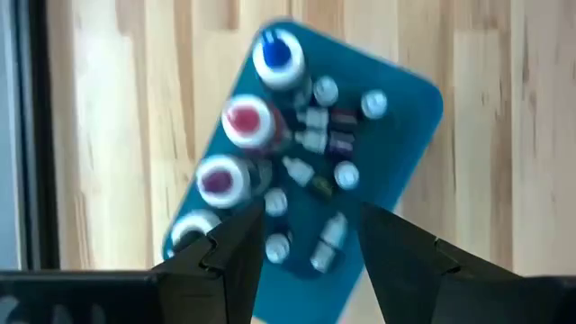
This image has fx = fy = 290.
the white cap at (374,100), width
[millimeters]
around 18 mm
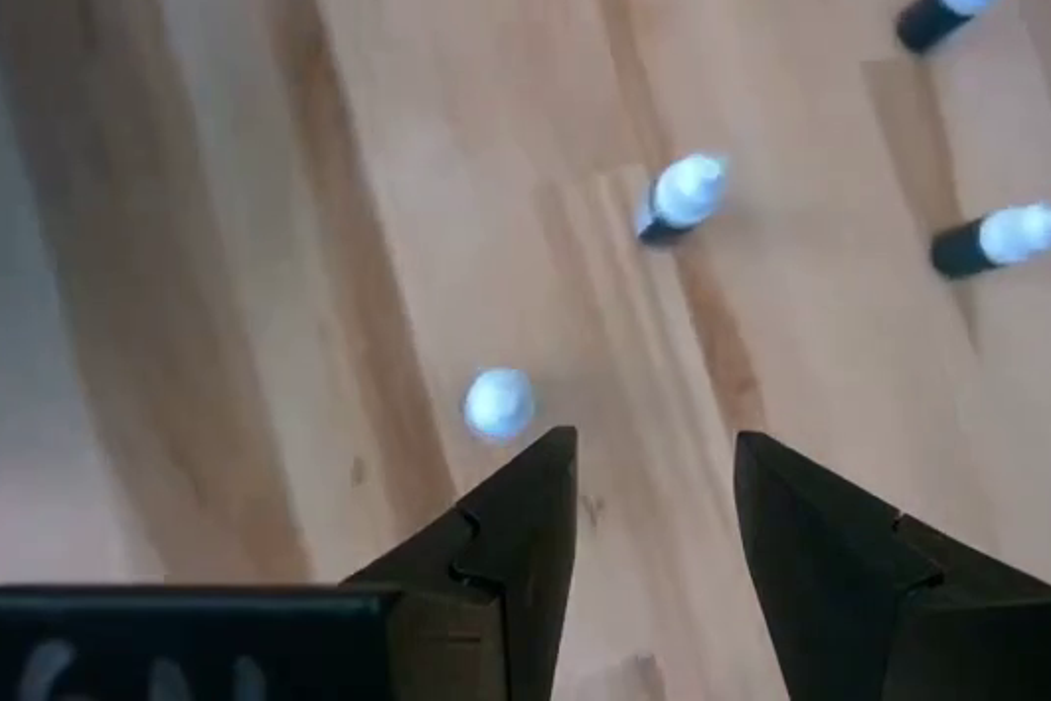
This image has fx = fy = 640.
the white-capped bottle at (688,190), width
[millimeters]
around 17 mm
